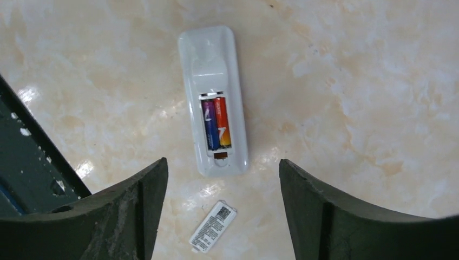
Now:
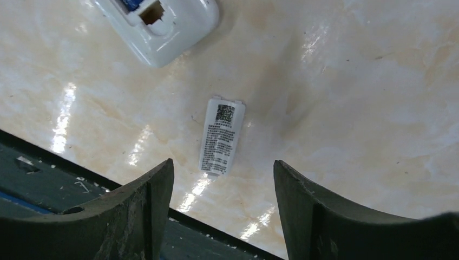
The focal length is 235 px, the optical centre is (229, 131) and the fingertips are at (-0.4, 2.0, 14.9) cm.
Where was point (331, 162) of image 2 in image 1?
out of view
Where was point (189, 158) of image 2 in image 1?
[185, 230]
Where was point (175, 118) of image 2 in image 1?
[190, 202]
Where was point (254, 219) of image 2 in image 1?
out of view
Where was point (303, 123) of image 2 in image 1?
[264, 236]
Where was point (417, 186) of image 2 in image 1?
out of view
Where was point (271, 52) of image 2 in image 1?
[263, 192]
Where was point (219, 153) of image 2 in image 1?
[208, 236]
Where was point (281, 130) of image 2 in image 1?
[249, 235]
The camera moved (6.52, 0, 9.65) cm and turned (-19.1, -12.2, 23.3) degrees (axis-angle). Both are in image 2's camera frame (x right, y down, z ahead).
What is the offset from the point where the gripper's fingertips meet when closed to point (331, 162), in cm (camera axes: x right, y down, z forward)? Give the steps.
In image 1: out of view, so can't triangulate
Estimated depth ≈ 16.7 cm
Right of the camera = (x - centre x) · depth / focal length = (331 - 229) · 16.7 / 235 = 7.2 cm
Down from the camera = (y - centre y) · depth / focal length = (162 - 131) · 16.7 / 235 = 2.2 cm
Offset = (right, down, depth) - fingertips = (7.2, 2.2, 16.7) - (-0.4, 2.0, 14.9) = (7.6, 0.2, 1.8) cm
Between the fingers? no
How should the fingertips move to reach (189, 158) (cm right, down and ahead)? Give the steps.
In image 1: (185, 230)
Lens distortion: small
With the camera's turn undone = (185, 230) rotated by (19.1, 12.2, -23.3) degrees = (260, 147)
Shift in x = 260 - 189 = 71 px
Pixels from centre = 260 - 229 = 31 px
Depth = (focal length · move right - pixels from centre · move ahead) / shift = (235 · 6.52 - 31 · 9.65) / 71 = (1532.2 - 299.15) / 71 = 1233.05 / 71 = 17.4 cm
Right of the camera = (x - centre x) · depth / focal length = (189 - 229) · 17.4 / 235 = -3.0 cm
Down from the camera = (y - centre y) · depth / focal length = (158 - 131) · 17.4 / 235 = 2.0 cm
Offset = (right, down, depth) - fingertips = (-3.0, 2.0, 17.4) - (-0.4, 2.0, 14.9) = (-2.6, 0.0, 2.5) cm
Between the fingers? no
